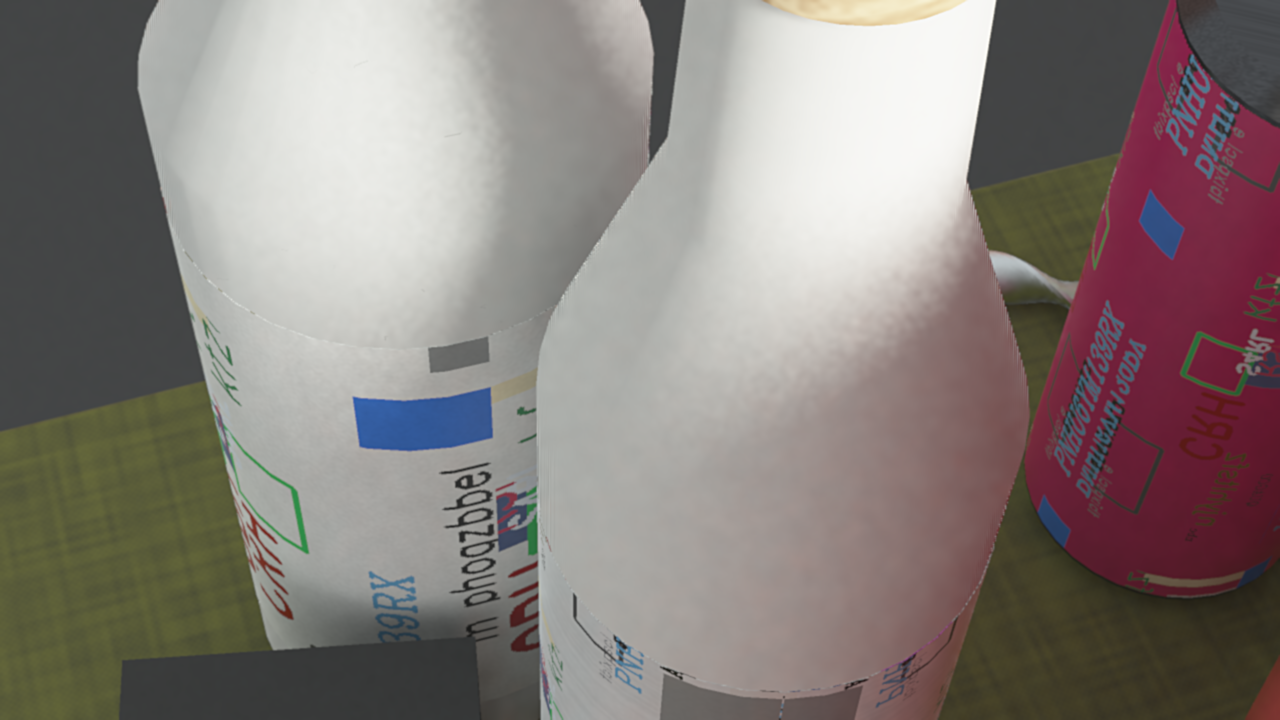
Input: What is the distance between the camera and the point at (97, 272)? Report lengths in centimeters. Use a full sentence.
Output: From where the picture was taken, the point at (97, 272) is about 146.6 cm away.
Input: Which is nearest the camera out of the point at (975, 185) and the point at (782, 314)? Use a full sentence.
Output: Between the point at (975, 185) and the point at (782, 314), the lens is nearest to the point at (782, 314).
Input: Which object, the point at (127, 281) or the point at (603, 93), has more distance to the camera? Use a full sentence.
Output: Between the point at (127, 281) and the point at (603, 93), the greater distance from the camera belongs to the point at (127, 281).
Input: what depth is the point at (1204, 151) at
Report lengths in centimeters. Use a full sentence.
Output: From the lens, the point at (1204, 151) is about 31.0 cm away.
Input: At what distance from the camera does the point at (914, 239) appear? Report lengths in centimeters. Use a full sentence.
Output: The point at (914, 239) has a depth from the camera of 21.4 cm.
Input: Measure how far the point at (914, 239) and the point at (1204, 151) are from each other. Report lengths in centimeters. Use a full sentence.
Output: As the crow flies, the point at (914, 239) to the point at (1204, 151) is 11.2 cm.
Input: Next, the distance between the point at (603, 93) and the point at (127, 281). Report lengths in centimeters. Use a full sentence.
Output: The point at (603, 93) and the point at (127, 281) are 124.2 cm apart.
